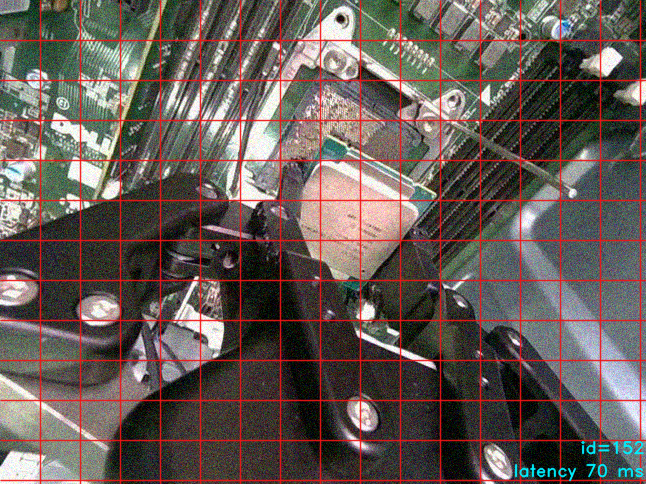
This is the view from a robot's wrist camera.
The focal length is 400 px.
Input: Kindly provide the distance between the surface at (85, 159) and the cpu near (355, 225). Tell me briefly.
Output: approx 12.8cm
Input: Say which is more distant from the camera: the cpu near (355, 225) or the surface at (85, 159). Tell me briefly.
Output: The surface at (85, 159) is further.
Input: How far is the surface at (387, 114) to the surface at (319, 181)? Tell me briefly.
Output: I'd say 5.0cm.
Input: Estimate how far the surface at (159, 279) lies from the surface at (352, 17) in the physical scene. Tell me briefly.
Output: About 11.5cm apart.
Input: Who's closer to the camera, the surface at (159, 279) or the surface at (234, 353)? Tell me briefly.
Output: The surface at (234, 353) is closest.
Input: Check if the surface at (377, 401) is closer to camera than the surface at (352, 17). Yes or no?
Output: yes
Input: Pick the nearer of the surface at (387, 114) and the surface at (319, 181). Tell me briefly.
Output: The surface at (319, 181) is closest.
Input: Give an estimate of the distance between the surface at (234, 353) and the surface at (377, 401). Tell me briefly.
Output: Best guess: 2.6cm.
